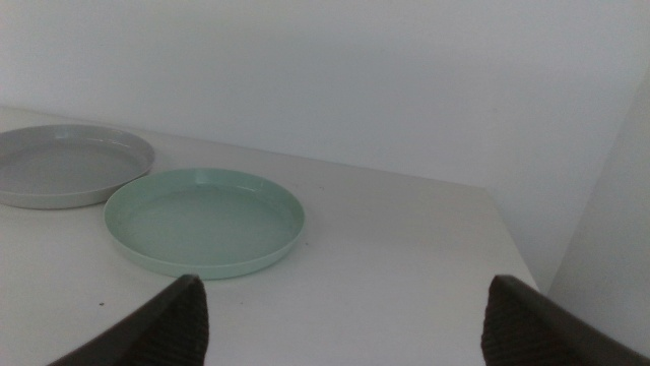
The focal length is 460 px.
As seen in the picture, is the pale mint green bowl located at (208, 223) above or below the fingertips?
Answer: Above
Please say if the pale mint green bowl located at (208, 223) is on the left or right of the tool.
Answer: Left
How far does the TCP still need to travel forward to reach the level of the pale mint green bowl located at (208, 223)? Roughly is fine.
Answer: 31 cm
